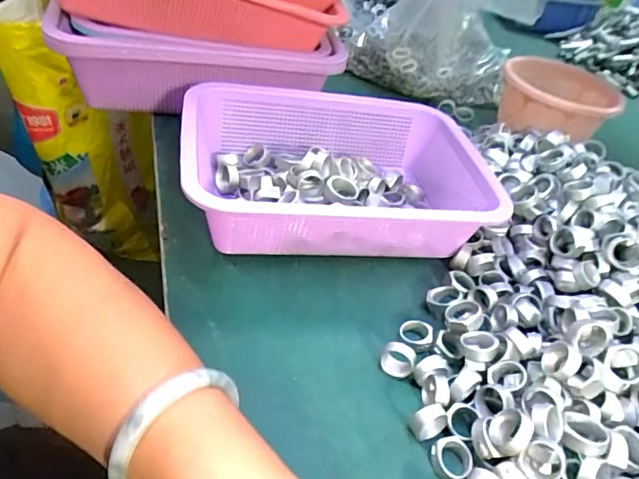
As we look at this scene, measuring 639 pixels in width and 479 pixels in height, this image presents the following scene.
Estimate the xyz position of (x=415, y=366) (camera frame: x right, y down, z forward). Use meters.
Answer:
(0.065, 0.086, 0.344)

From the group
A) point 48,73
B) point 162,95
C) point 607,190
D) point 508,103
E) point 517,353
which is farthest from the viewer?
point 48,73

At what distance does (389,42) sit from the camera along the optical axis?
2.303 ft

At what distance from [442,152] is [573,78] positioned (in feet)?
0.903

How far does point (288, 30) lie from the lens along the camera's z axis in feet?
1.724

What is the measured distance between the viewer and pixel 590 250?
43.2 centimetres

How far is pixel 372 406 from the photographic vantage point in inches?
13.23

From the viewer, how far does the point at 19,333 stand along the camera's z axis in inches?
9.90

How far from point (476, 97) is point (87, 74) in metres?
0.521

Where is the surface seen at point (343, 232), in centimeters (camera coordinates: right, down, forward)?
(1.9, -0.6, 39.6)

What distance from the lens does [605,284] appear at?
413mm

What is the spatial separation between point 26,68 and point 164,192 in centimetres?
67.7

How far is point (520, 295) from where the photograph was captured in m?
0.414

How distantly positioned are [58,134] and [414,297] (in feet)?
3.012

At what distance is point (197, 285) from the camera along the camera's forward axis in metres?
0.386

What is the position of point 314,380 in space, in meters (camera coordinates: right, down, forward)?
(-0.004, 0.095, 0.340)

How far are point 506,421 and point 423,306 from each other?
12.6 cm

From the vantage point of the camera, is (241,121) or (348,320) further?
(241,121)

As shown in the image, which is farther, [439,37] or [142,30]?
[439,37]

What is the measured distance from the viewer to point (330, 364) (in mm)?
350

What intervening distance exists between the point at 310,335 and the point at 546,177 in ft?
0.958

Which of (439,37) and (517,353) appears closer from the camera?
(517,353)

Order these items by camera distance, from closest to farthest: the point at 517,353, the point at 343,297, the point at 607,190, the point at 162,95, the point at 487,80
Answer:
the point at 517,353 < the point at 343,297 < the point at 607,190 < the point at 162,95 < the point at 487,80
